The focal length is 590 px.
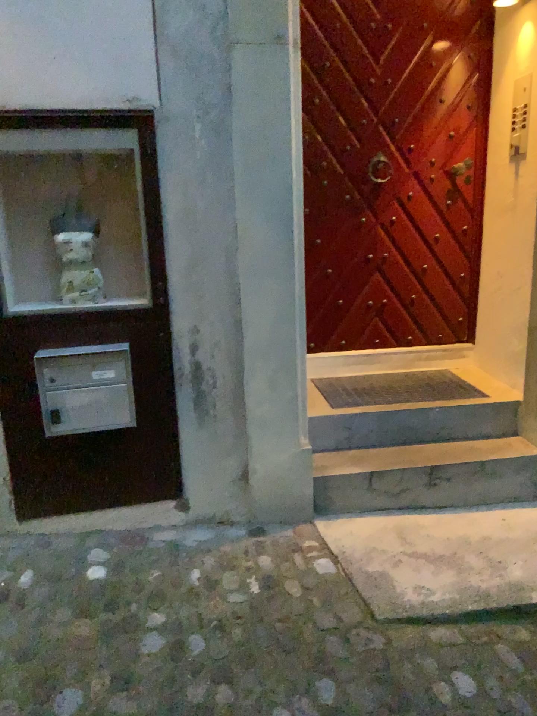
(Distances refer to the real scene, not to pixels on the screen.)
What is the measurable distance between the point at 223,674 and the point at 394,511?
1189mm

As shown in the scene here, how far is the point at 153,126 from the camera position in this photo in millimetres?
2090

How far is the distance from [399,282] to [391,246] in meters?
0.21

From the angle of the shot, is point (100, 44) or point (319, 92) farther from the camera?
point (319, 92)

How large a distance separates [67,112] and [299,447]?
1.54 metres

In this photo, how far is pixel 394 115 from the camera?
3.14 metres

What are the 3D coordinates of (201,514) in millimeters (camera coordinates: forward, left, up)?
(2471, 275, -686)

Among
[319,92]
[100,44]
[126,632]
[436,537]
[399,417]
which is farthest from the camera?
[319,92]

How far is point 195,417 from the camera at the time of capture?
7.79ft

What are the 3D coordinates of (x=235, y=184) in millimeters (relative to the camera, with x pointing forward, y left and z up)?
(2193, 120, 612)

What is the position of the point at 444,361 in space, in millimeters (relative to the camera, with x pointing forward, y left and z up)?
(3369, -1008, -61)

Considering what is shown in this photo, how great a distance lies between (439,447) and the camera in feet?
8.89

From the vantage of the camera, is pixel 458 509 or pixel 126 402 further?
pixel 458 509

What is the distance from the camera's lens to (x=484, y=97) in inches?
124

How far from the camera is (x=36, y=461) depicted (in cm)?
227

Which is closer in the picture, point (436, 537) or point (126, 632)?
point (126, 632)

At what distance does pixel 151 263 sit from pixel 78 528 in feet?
3.59

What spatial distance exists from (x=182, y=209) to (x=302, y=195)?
1102 millimetres

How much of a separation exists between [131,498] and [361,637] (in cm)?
103

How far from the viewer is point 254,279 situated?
2281mm

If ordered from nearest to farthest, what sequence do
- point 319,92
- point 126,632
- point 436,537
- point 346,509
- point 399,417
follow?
point 126,632
point 436,537
point 346,509
point 399,417
point 319,92

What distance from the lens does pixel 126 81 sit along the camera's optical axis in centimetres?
204

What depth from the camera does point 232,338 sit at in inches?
91.4
